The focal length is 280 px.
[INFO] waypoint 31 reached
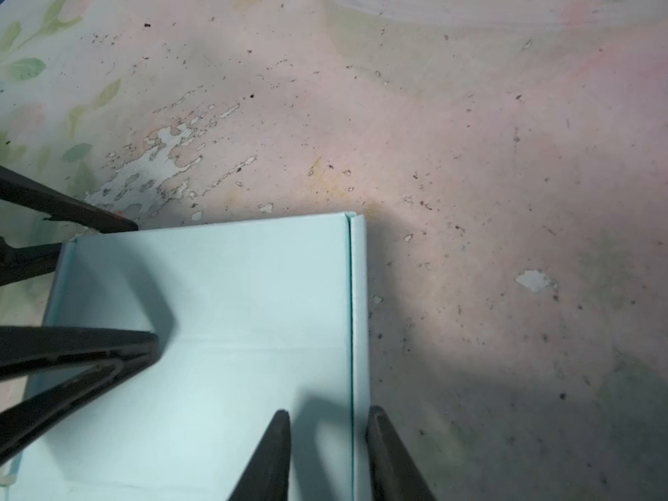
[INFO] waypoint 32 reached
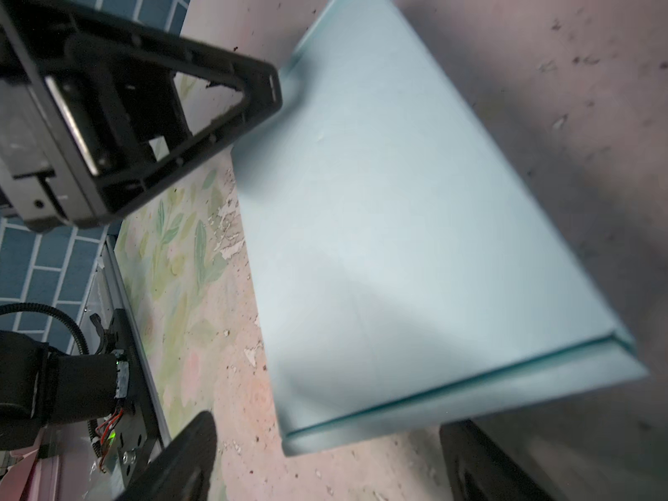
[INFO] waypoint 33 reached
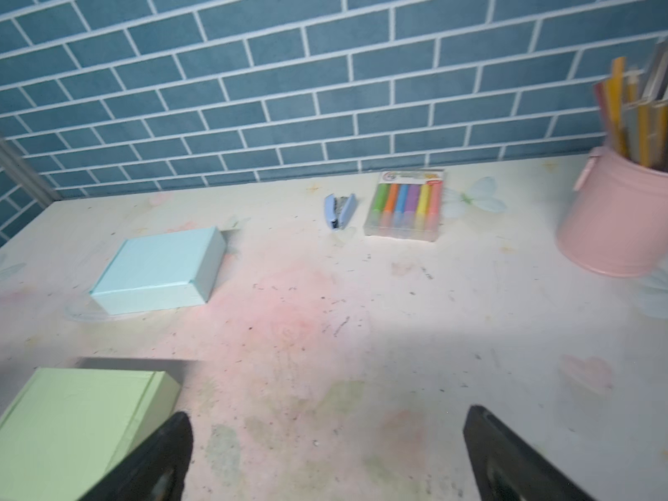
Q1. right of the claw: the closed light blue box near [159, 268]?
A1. No.

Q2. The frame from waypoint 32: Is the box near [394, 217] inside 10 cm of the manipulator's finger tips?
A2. Yes.

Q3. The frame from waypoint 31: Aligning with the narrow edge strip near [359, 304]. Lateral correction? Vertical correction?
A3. Right by 1.5 cm, up by 2.4 cm.

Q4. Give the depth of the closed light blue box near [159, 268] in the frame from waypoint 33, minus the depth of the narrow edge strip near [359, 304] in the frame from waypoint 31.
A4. 27.4 cm.

